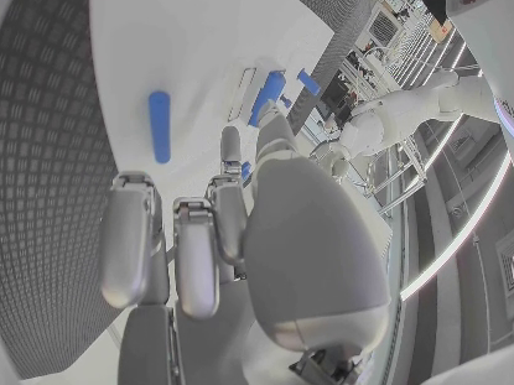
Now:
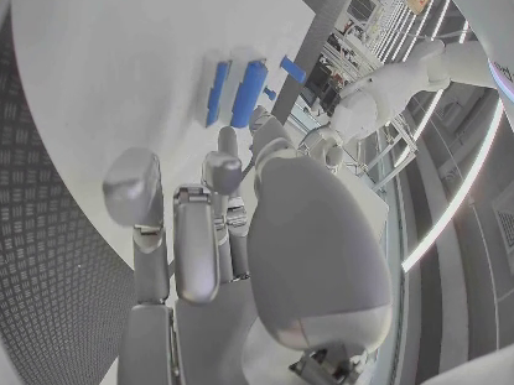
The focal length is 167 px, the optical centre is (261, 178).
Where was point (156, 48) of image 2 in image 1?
[197, 49]
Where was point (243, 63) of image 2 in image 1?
[265, 71]
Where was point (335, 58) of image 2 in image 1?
[353, 77]
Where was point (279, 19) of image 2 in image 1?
[299, 36]
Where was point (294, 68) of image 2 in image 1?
[310, 81]
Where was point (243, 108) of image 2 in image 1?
[260, 110]
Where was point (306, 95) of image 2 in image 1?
[322, 109]
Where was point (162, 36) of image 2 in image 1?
[203, 41]
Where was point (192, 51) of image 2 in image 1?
[224, 56]
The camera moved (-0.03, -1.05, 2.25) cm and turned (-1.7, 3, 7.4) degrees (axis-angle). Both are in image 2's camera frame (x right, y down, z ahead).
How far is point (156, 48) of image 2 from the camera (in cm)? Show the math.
Match in image 1: (197, 49)
Lens distortion: too large to triangulate
Depth by eye ≈ 7.1 cm
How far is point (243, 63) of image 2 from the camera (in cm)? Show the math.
Match in image 1: (265, 71)
Lens distortion: too large to triangulate
Depth by eye ≈ 13.5 cm
